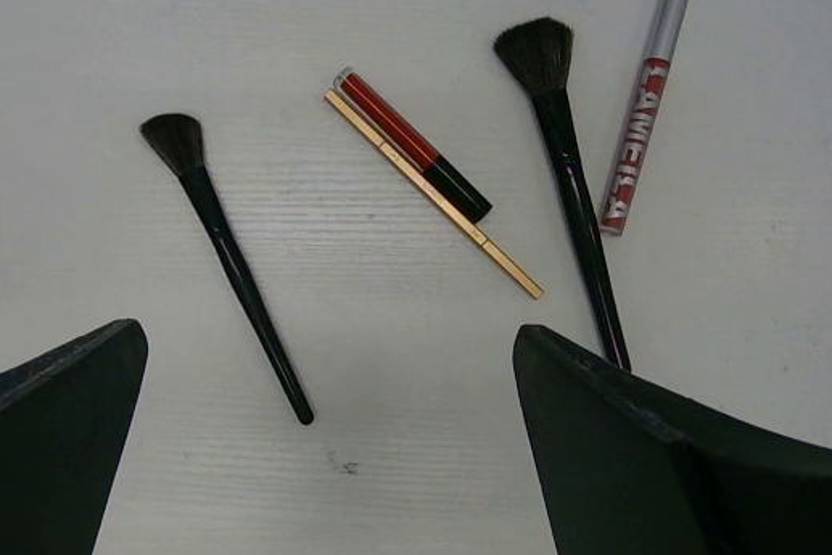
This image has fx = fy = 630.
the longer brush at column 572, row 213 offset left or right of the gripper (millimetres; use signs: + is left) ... -116
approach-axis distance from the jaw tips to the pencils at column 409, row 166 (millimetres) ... 161
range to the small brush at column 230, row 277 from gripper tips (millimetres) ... 177
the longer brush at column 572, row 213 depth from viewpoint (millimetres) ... 319
